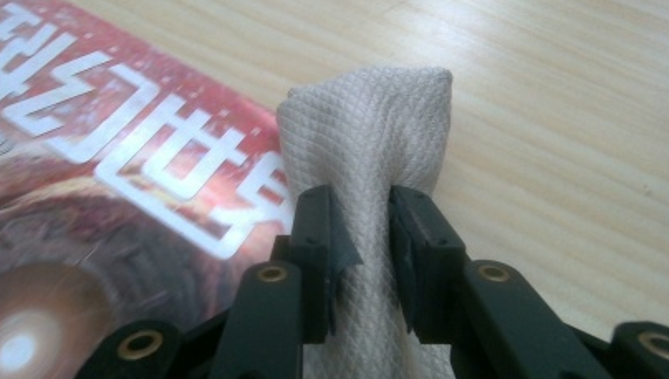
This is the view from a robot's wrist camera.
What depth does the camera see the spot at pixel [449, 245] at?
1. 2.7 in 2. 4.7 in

1

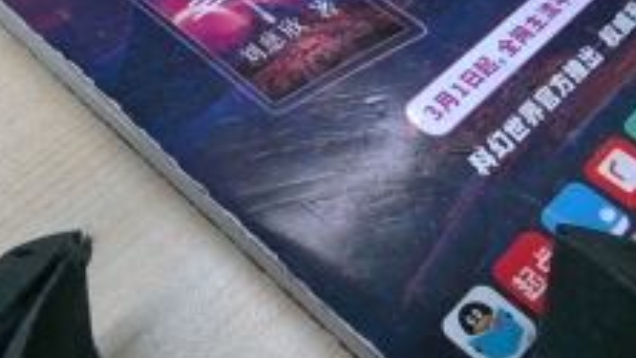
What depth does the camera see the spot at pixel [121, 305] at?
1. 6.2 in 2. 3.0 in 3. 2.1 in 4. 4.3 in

4

